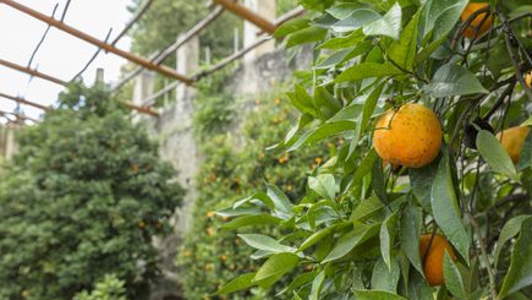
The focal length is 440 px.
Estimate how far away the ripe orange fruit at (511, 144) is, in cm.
49.1
